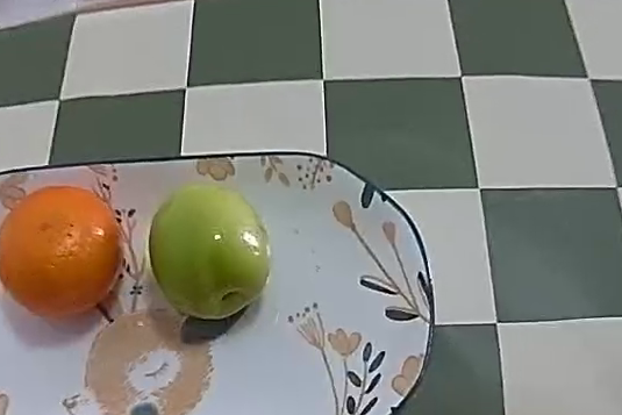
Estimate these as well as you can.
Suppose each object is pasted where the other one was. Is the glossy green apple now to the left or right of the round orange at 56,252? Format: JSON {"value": "left"}
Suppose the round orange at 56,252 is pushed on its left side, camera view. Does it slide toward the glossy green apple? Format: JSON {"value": "yes"}
